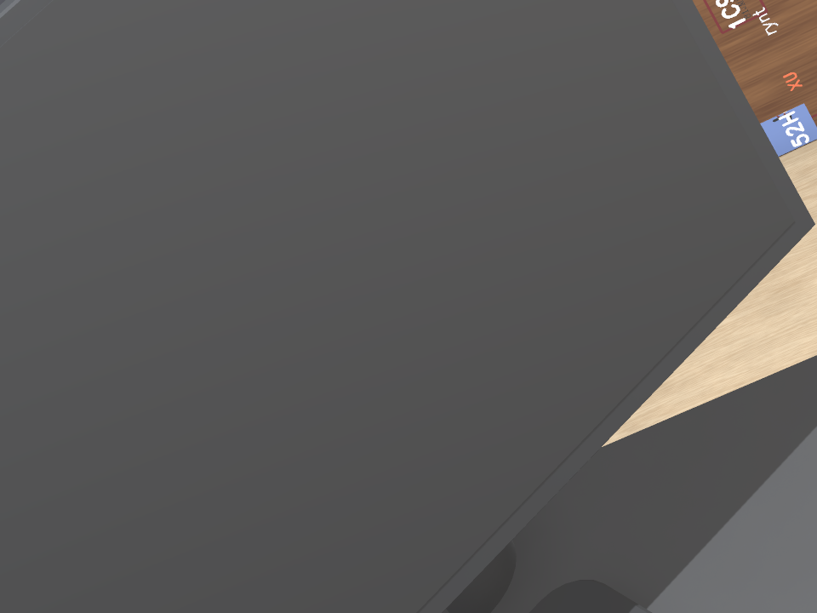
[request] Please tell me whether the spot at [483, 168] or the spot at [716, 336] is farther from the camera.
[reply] The spot at [716, 336].
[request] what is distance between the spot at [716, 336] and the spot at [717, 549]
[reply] Around 49.9 in.
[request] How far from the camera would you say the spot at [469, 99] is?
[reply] Around 35.7 in.
